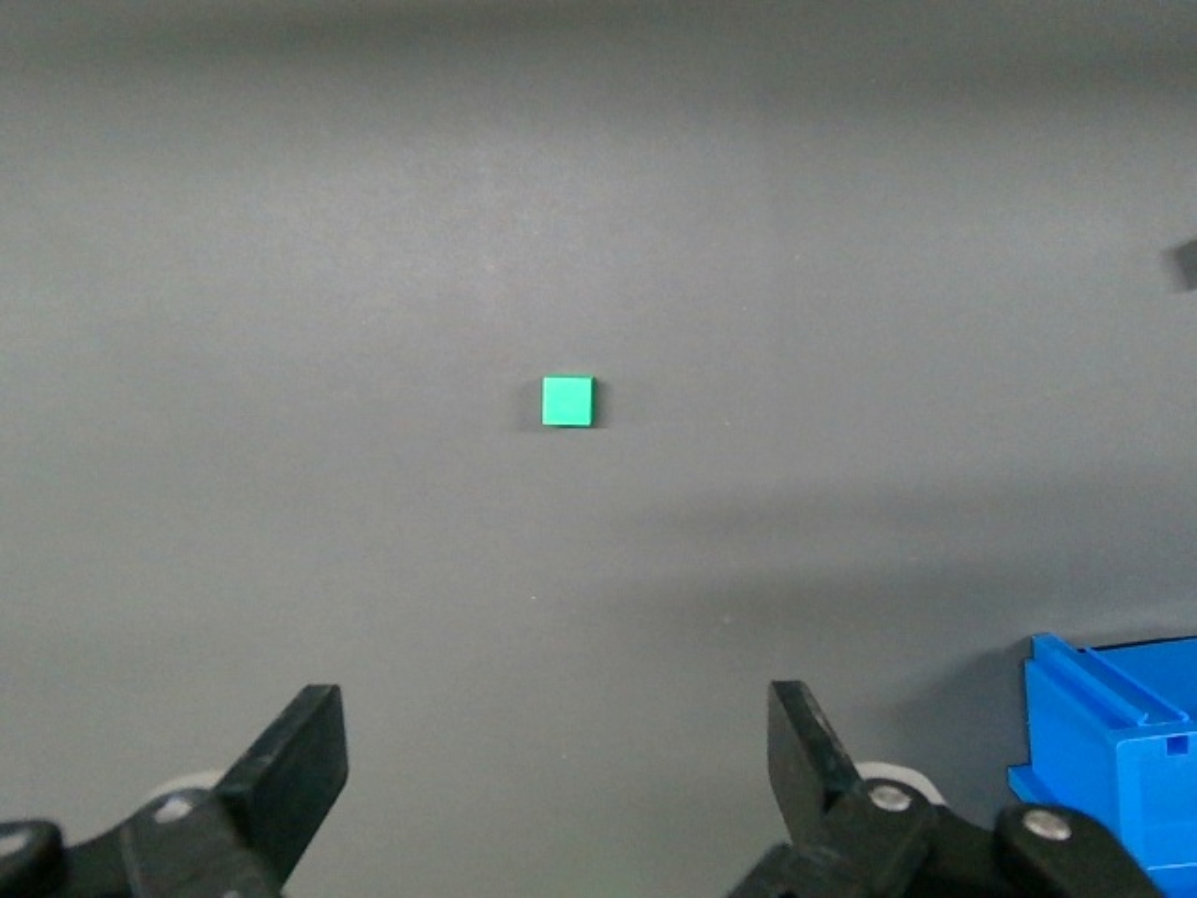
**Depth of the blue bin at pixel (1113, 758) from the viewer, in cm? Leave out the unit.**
45

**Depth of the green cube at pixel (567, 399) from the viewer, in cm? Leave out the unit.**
54

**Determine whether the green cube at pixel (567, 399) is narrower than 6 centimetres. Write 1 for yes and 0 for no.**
1

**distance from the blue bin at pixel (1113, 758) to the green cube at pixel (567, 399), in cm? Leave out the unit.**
42

